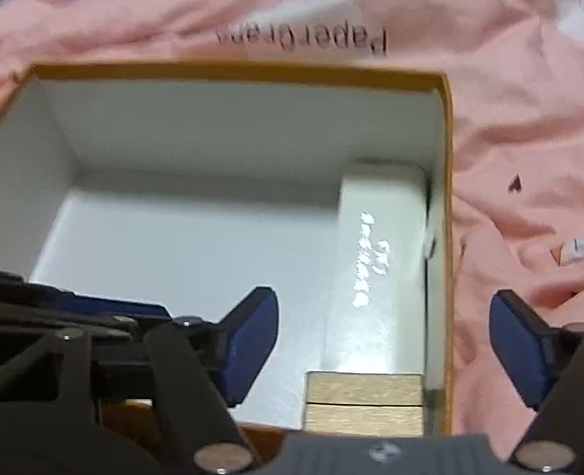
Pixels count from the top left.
**How far does the camera sit from the small wooden block at (363, 400)?
A. 253 millimetres
B. 169 millimetres
C. 379 millimetres
D. 113 millimetres**
A.

**How far into the scene is the long white case at (381, 248), counting from the camera?
A. 484 millimetres
B. 338 millimetres**
B.

**Estimate depth: point (407, 110).
A. 611 millimetres
B. 329 millimetres
C. 177 millimetres**
B.

**Not the pixel distance, the real one: how far is the small wooden block at (363, 400) from the long white case at (381, 248)?
A. 114 millimetres
B. 458 millimetres
C. 57 millimetres
D. 229 millimetres**
A.

**how far away is point (17, 232) from the camera in this shot
A. 367 millimetres
B. 190 millimetres**
A.

